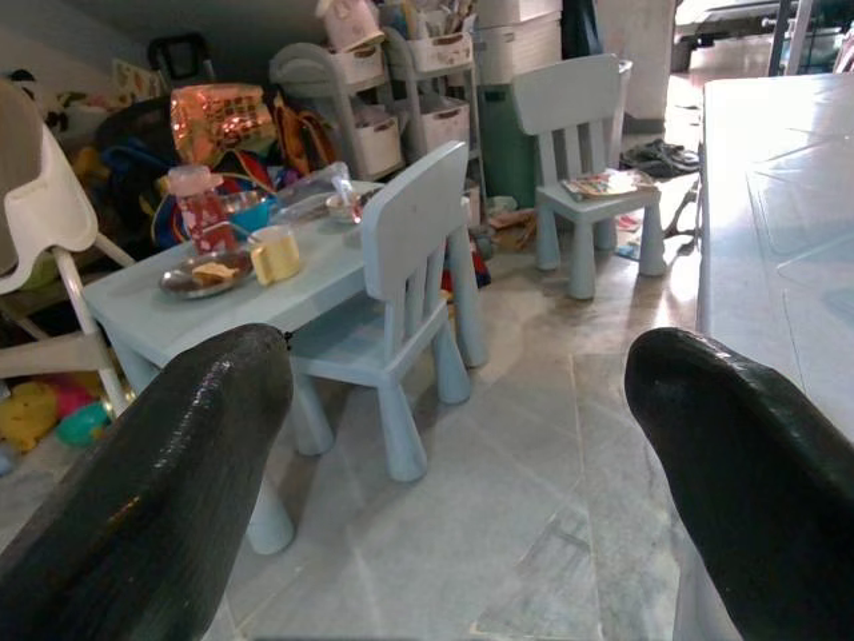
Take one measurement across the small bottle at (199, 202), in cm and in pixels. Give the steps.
Real span ≈ 16.3 cm
Edge pixels: (191, 166), (210, 251)
Span in pixels = √((210 - 191)² + (251 - 166)²) = 87 px
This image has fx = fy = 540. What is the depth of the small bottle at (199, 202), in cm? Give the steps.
Depth = focal length × real span / span in pixels = 540 × 16.3 / 87 = 101.2 cm
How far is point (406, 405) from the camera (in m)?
1.049
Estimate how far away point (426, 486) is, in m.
1.089
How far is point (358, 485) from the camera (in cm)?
111.4
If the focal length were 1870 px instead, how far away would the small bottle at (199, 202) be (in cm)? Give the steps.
Depth = focal length × real span / span in pixels = 1870 × 16.3 / 87 = 350.4 cm
